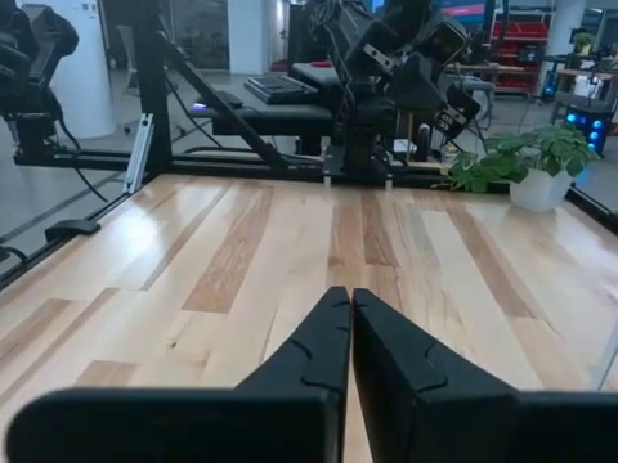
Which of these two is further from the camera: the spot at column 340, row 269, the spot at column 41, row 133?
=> spot at column 41, row 133
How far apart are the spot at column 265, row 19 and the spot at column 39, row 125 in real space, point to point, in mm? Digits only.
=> 4626
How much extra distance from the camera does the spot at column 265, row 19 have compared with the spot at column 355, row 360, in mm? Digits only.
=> 4705
